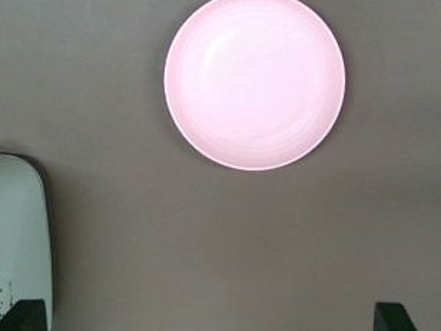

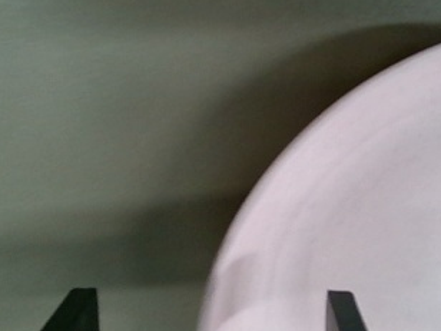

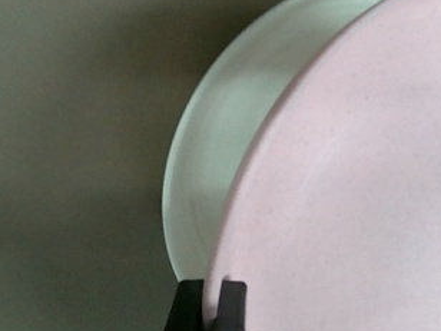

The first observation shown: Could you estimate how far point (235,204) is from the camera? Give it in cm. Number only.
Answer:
66.3
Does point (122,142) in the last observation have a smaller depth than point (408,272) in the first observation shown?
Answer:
yes
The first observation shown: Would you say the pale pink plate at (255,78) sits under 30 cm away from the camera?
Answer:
no
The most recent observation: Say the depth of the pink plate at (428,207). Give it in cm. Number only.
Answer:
19.4
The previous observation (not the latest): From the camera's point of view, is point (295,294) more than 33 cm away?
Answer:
no
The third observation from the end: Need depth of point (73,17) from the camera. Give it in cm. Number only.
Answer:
63.4
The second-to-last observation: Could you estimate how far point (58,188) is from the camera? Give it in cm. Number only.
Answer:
17.7
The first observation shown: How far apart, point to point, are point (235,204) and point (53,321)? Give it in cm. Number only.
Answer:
27.7
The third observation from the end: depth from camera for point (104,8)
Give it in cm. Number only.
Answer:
62.8
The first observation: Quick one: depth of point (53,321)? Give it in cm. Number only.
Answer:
71.8
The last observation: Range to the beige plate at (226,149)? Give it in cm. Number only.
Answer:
23.5
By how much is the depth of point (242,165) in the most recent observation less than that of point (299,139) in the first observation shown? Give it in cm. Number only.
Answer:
49.2
